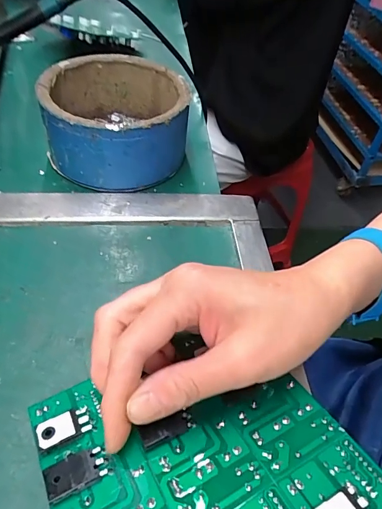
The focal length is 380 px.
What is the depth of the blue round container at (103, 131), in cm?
33.4
